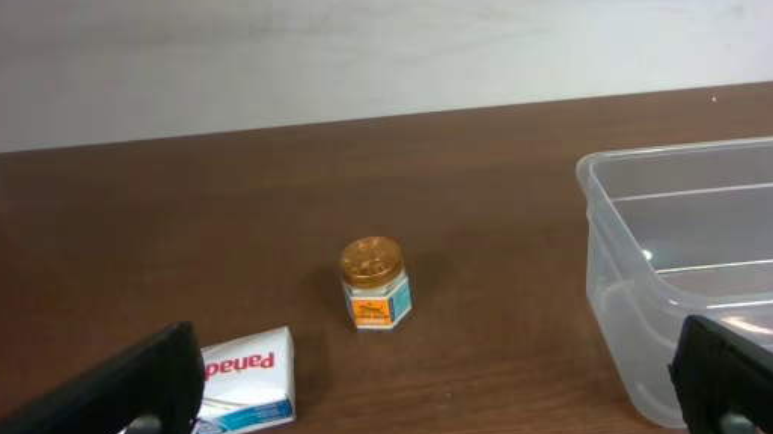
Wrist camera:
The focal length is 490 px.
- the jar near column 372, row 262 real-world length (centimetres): 5.8
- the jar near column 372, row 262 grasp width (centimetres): 3.8
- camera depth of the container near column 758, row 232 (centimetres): 32.7
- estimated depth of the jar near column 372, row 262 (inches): 11.7
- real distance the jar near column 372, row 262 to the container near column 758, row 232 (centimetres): 25.7
